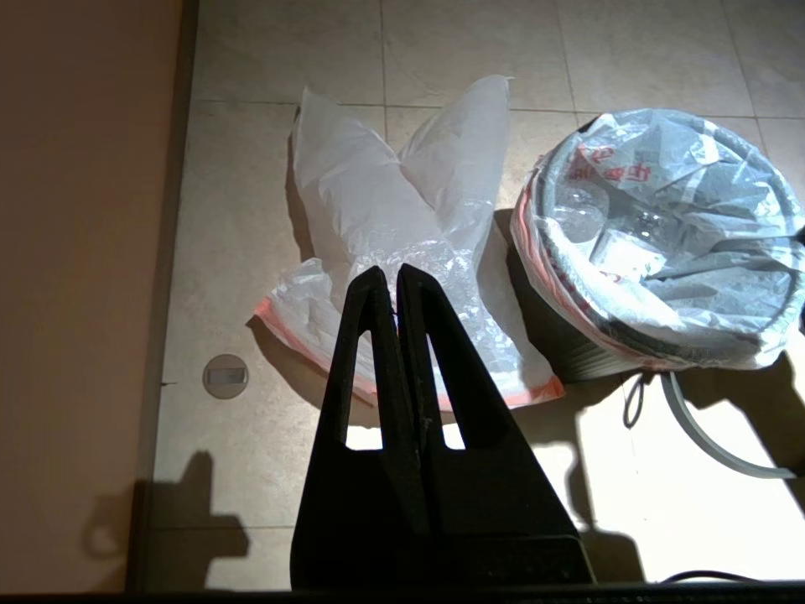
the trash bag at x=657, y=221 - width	10 inches
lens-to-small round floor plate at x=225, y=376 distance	30 inches
